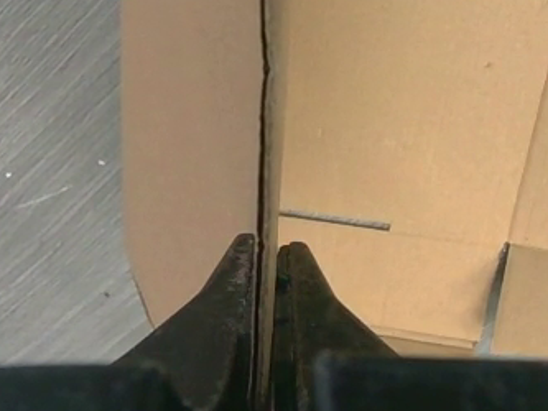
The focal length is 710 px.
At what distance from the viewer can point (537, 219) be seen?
14.25 inches

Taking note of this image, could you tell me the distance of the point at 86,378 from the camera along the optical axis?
34 millimetres

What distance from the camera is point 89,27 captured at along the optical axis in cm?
35.5

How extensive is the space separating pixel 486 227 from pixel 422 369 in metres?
0.349

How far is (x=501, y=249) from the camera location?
14.65 inches

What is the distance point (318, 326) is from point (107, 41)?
11.66 inches

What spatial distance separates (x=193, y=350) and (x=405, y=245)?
0.304 metres

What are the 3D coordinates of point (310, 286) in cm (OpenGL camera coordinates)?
(0.6, -1.2, -10.9)

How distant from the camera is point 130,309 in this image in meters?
0.425

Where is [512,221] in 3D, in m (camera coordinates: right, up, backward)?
(0.122, -0.008, -0.364)

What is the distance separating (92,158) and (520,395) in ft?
1.217

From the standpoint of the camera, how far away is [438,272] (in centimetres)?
38.2

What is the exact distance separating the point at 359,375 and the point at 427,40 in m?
0.317

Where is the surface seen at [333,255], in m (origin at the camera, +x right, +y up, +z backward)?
(0.032, -0.027, -0.387)

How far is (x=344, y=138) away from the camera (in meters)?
0.358

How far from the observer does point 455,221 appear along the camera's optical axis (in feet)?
1.210

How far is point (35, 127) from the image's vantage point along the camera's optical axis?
383 mm

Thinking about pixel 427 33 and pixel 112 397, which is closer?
pixel 112 397

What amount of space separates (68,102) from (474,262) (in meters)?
0.231
